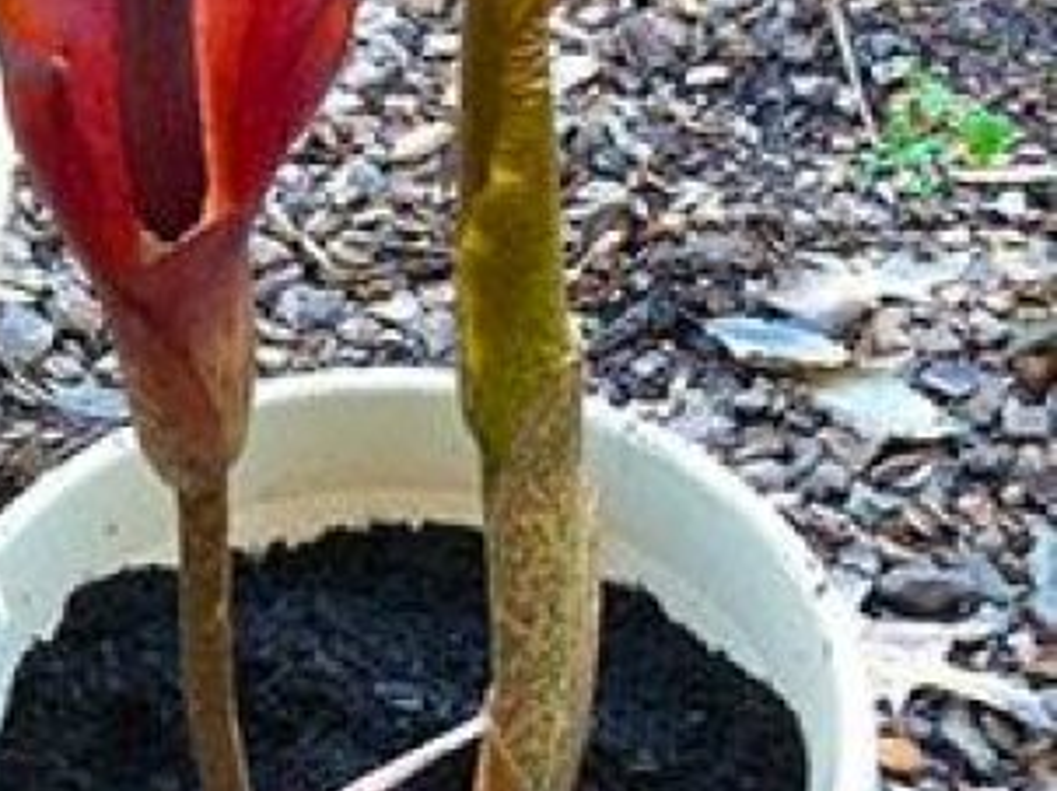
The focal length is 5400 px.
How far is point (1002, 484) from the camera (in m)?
2.010
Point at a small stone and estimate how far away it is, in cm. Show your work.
Position in the image: (929, 589)
Opposite edges: (876, 586), (978, 589)
Size in the image = √((978 - 876)² + (589 - 586)²) = 102 px
Real size ≈ 3.7 cm
Depth = focal length · real size / size in the image = 5400 · 3.7 / 102 = 195.9 cm
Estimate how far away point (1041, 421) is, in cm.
203.3
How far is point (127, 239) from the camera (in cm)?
151.3
